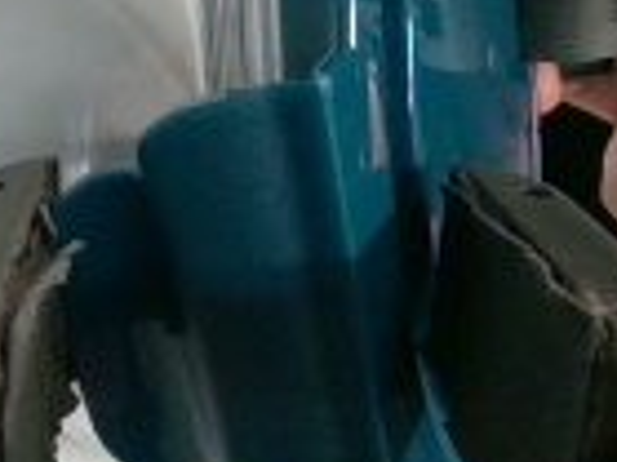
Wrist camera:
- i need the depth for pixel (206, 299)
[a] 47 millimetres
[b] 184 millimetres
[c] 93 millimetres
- c
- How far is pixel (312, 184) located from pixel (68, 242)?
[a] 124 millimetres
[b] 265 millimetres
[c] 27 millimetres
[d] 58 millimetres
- c
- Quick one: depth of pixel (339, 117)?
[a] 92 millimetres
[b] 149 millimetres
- a
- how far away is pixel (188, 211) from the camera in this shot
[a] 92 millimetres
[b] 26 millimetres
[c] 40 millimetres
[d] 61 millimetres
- a
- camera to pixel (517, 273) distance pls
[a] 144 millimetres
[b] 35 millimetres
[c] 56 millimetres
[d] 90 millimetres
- d
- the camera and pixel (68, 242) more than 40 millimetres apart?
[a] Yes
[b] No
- a
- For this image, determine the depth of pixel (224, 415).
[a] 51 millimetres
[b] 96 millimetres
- b
